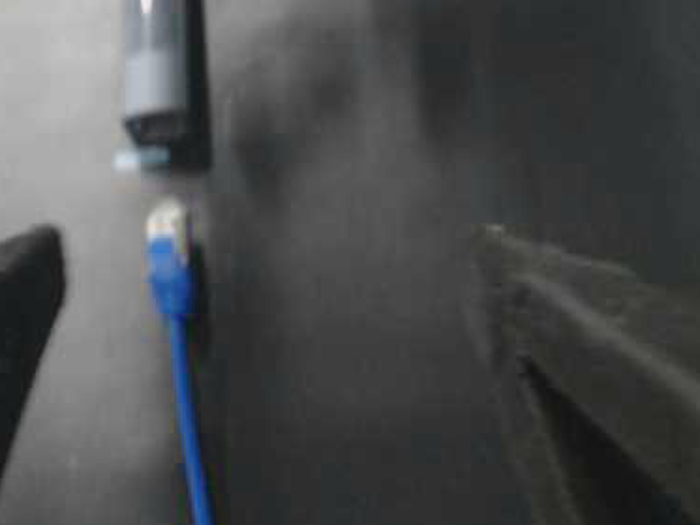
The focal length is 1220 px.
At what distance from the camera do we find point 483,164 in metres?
0.374

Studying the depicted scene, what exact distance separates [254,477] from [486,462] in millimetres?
62

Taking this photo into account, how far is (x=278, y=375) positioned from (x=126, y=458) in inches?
1.89

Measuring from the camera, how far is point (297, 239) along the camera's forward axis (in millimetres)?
365

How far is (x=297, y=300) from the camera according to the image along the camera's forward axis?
0.356m

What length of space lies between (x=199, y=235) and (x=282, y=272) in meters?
0.029

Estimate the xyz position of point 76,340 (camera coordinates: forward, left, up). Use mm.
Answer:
(354, 80, -23)

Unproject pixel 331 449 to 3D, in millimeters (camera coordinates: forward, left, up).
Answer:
(335, 5, -51)

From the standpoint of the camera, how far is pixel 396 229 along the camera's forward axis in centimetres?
36.5

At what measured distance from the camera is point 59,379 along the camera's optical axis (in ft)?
1.144

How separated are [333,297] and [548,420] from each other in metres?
0.218

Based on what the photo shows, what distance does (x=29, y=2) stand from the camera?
41.3cm

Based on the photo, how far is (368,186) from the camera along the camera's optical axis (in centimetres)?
37.3

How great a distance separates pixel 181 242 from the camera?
35.3cm

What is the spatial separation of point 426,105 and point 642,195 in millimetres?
71

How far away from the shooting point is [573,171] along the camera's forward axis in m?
0.371

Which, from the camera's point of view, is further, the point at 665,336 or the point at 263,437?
the point at 263,437

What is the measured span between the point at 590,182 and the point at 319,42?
99 millimetres

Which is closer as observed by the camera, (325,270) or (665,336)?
(665,336)

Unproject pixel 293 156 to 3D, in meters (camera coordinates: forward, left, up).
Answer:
(0.379, 0.017, 0.033)

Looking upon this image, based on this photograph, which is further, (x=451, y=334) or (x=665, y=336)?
(x=451, y=334)
